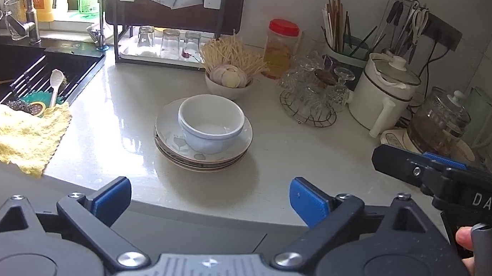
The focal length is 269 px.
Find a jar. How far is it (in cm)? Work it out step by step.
Position in the image: (281, 48)
Edge pixels: (265, 46), (296, 52)
Size in the image = sqrt((296 - 265)^2 + (52 - 46)^2) = 32 px
True size ≈ 9.5 cm
Depth = focal length * true size / size in the image = 269 * 9.5 / 32 = 79.9 cm
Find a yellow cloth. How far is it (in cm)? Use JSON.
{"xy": [23, 133], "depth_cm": 47.7}
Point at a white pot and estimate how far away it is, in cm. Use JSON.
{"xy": [386, 87], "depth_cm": 59.1}
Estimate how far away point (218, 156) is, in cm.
46.0
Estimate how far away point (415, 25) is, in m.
0.602
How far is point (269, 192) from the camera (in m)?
0.481
